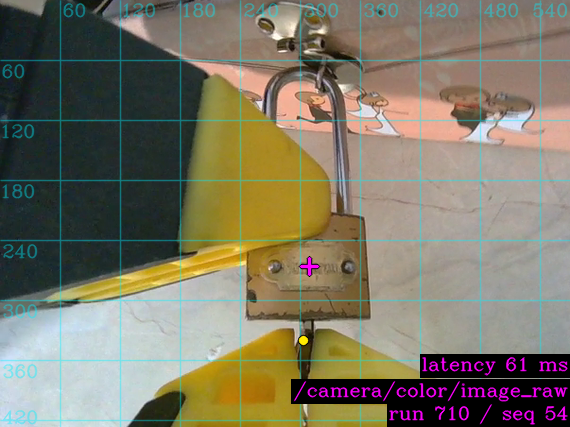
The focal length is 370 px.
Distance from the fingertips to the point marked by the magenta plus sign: 2.4 cm.
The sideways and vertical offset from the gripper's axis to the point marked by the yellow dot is 0.0 cm left and 0.9 cm up.
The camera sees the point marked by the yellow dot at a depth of 8.4 cm.
